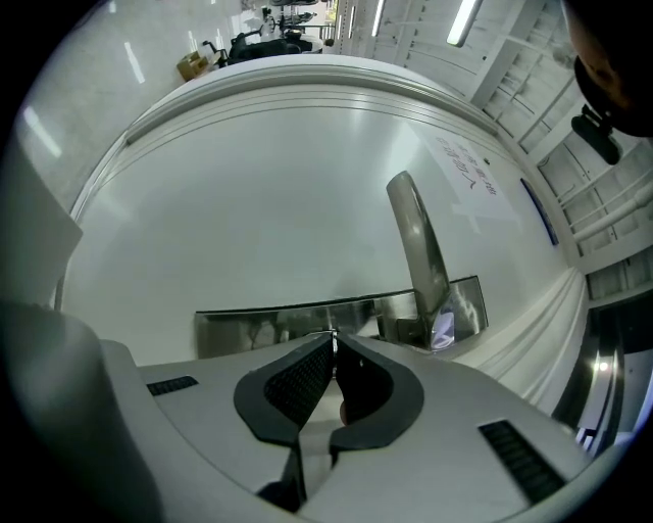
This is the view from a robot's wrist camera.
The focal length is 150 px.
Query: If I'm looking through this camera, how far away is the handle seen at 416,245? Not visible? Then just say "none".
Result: about 10.6 centimeters
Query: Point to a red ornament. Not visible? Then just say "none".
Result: none
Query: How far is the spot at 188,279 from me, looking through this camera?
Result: about 13.5 centimeters
